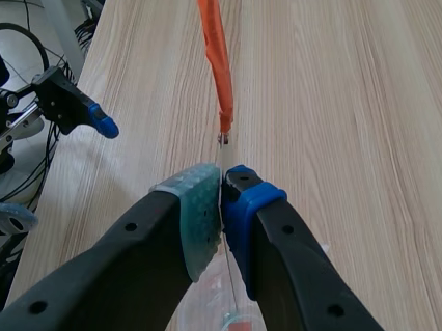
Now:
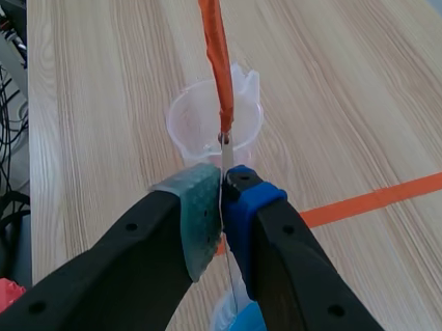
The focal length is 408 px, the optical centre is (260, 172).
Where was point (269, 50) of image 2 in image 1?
[353, 176]
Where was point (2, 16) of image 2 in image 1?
[90, 18]
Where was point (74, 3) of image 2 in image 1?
[142, 51]
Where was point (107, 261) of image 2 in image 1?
on the gripper
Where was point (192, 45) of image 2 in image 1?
[260, 143]
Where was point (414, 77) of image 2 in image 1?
out of view
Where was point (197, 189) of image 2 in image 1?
on the gripper
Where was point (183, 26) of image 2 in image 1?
[256, 113]
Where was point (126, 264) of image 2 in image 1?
on the gripper
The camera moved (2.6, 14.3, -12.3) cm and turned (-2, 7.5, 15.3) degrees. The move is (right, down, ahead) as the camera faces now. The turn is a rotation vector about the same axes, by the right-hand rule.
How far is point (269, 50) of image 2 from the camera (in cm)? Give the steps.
In image 1: (353, 176)
Lens distortion: small
With the camera's turn undone = (353, 176) rotated by (2, -7.5, -15.3) degrees = (295, 145)
Parallax in y = 145 − 50 = 95 px
Pixels from centre = 145 − 172 = -27 px
Depth = (focal length × move down − pixels from centre × move ahead) / parallax = (408 × 14.3 − (-27) × (-12.3)) / 95 = (5834.4 − 332.1) / 95 = 5502.3 / 95 = 57.9 cm
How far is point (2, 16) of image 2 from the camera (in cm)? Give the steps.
In image 1: (90, 18)
Lens distortion: too large to triangulate
Estimated depth ≈ 114.8 cm
